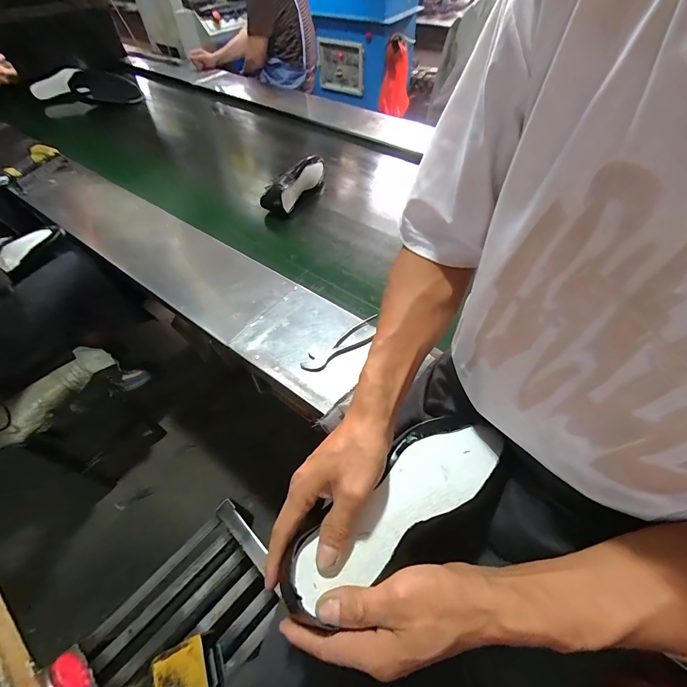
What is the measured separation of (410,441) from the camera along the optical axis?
1.134 ft

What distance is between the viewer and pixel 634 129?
17.6 cm

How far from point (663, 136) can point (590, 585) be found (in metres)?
0.294

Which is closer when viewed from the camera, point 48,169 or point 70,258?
point 70,258

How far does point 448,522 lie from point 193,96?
1901 mm

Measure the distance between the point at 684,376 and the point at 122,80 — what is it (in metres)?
2.037

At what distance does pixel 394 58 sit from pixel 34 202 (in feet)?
7.356

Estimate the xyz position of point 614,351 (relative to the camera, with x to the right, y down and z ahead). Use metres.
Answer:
(0.189, 0.005, 0.232)

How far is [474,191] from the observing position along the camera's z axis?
11.66 inches

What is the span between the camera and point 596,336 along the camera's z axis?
24.3 centimetres

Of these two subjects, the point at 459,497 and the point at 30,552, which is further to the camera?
the point at 30,552

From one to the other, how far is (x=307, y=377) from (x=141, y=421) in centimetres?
93.8

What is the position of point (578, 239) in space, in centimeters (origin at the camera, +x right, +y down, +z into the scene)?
(16.0, -7.1, 22.6)

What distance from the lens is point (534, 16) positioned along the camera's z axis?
196 mm

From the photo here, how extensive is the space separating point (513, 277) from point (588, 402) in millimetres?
119

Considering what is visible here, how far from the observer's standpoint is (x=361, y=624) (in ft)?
0.805

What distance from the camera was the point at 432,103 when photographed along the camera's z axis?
1488 mm

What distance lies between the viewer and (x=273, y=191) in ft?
3.103

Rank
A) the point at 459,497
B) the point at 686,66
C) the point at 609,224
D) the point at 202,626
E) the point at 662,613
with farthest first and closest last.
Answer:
the point at 202,626
the point at 459,497
the point at 662,613
the point at 609,224
the point at 686,66

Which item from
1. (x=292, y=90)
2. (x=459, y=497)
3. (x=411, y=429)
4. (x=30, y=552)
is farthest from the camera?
(x=292, y=90)

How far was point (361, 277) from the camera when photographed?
844 millimetres

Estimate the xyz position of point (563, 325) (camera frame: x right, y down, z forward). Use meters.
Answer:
(0.176, -0.015, 0.266)

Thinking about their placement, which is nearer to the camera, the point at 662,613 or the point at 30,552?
the point at 662,613
